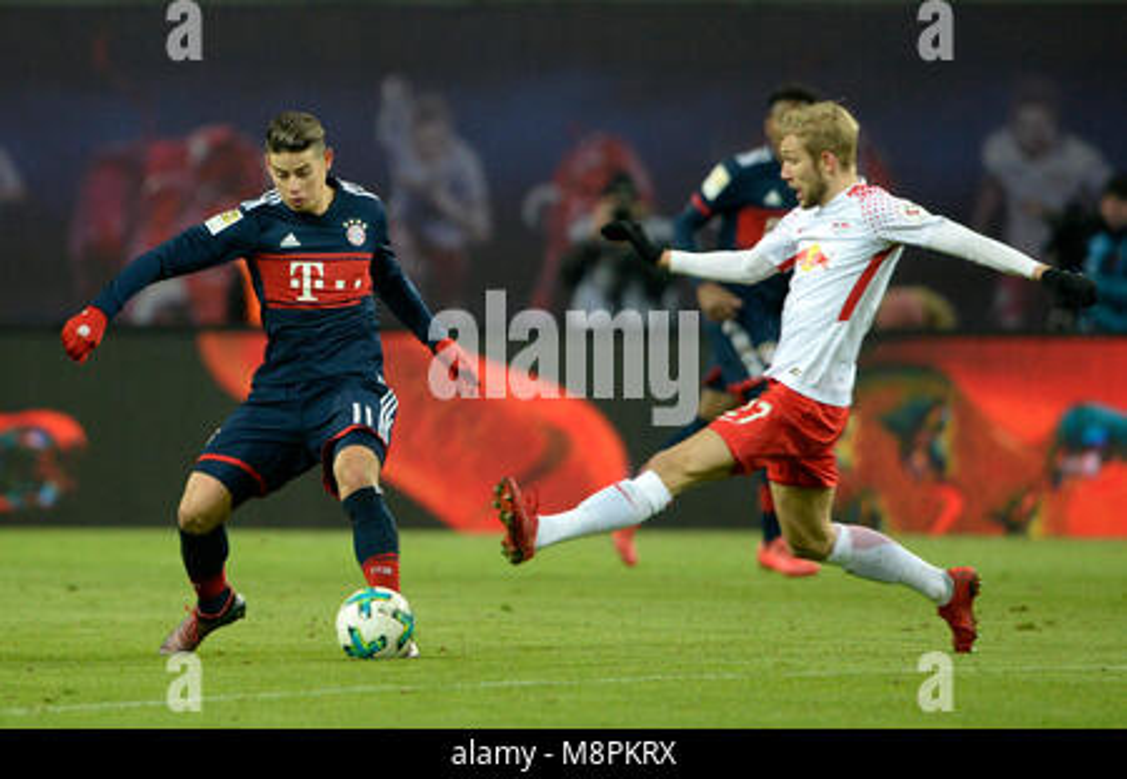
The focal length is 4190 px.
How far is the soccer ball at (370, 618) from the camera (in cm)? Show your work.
Edge pixels: (335, 622), (415, 622)
Real size ≈ 28.2 cm
Size in pixels = 415 - 335 = 80 px
Depth = focal length × real size / size in pixels = 4190 × 28.2 / 80 = 1477.0 cm
